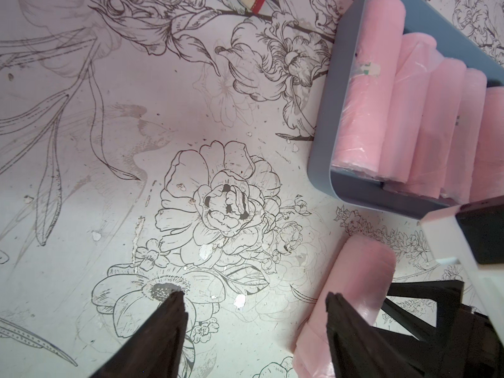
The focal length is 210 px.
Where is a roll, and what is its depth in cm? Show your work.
Pixel: (363, 125)
Opposite edges: (350, 80), (392, 89)
Size in the image = √((392 - 350)² + (89 - 80)²) = 43 px
True size ≈ 3.7 cm
Distance from the camera = focal length × true size / size in the image = 210 × 3.7 / 43 = 18.1 cm
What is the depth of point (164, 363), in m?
0.080
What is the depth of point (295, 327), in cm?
22.2
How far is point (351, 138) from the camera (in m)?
0.173
